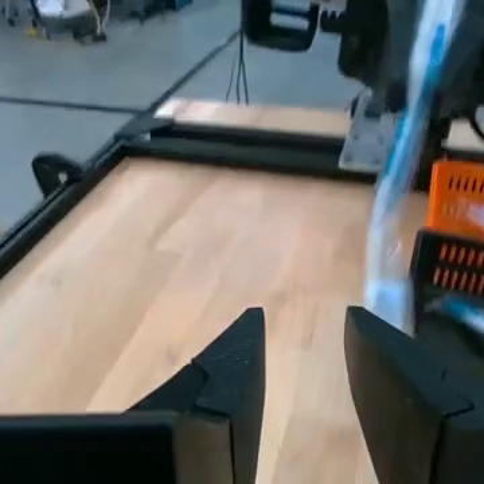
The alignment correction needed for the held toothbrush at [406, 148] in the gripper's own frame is 4cm to the right and 4cm up.
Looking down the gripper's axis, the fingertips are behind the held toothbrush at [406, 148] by 4cm.
